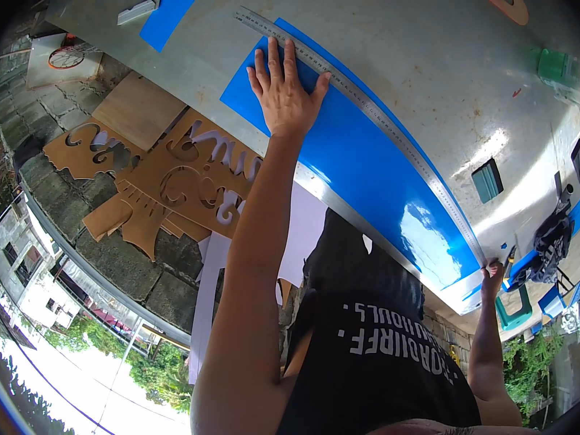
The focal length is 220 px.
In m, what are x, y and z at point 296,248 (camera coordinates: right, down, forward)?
(0.033, 0.172, 1.229)

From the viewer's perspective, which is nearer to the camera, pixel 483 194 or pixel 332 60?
pixel 332 60

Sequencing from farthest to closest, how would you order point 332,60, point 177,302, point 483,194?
point 177,302, point 483,194, point 332,60

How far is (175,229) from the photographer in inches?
36.74

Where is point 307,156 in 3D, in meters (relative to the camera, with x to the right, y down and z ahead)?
(0.034, -0.122, 0.432)

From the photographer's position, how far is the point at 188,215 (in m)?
0.981

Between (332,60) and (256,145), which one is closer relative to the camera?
(332,60)

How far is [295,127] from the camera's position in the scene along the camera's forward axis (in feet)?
1.141

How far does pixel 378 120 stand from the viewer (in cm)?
35.0

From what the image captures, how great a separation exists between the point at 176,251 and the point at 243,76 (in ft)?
2.644

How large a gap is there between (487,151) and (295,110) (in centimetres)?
40.3

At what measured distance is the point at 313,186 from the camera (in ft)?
1.530

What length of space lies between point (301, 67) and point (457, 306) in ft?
3.198

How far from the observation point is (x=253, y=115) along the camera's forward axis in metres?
0.379

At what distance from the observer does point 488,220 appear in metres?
0.406

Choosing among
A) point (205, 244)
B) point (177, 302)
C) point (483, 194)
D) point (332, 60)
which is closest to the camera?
point (332, 60)

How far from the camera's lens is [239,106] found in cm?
37.8

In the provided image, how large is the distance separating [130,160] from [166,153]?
0.696 ft

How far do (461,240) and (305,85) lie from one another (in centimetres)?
54.8

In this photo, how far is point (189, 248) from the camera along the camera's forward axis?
93.7cm

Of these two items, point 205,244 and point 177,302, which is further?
point 205,244

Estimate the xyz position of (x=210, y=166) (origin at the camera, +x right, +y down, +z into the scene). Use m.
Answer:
(-0.439, -0.280, 1.154)

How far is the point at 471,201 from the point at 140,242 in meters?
1.136
